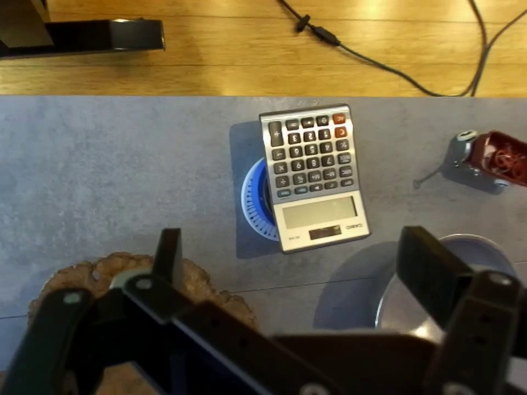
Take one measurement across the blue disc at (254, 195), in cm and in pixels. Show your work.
Actual size ≈ 7.8 cm
Opposite edges: (250, 167), (262, 236)
Size in the image = √((262 − 250)² + (236 − 167)²) = 70 px
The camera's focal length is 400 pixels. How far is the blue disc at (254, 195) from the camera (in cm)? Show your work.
Depth = focal length × actual size / size in the image = 400 × 7.8 / 70 = 44.6 cm
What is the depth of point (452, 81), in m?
1.367
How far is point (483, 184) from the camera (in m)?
0.526
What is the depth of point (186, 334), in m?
0.089
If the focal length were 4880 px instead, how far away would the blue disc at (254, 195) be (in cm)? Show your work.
Depth = focal length × actual size / size in the image = 4880 × 7.8 / 70 = 543.8 cm
